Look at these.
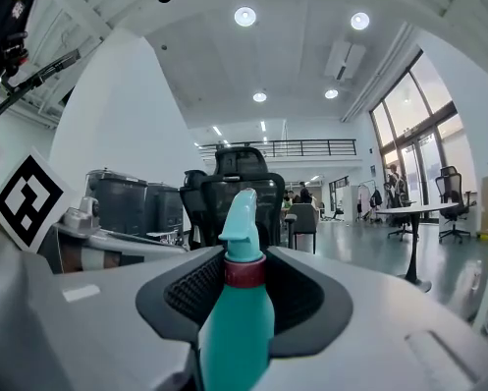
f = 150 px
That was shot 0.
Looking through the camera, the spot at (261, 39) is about 2.77 m away.
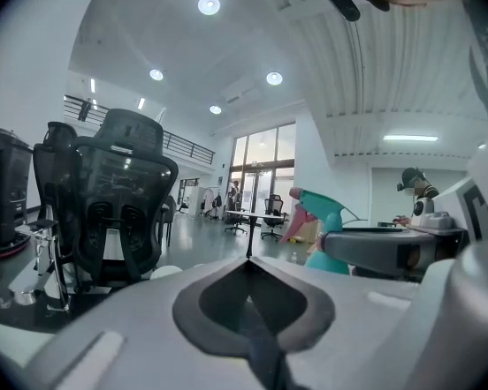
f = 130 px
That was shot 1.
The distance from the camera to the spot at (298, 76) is 1.15 m.
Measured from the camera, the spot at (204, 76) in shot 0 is 4.09 m away.
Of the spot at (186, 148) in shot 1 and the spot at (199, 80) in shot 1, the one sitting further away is the spot at (186, 148) in shot 1.
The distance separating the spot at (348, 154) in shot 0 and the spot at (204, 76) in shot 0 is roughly 6.18 m.
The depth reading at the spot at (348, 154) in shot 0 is 5.00 m.
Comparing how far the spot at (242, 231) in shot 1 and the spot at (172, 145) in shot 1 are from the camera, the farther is the spot at (172, 145) in shot 1.
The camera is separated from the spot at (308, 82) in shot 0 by 3.98 m.
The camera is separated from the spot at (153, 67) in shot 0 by 2.10 m.
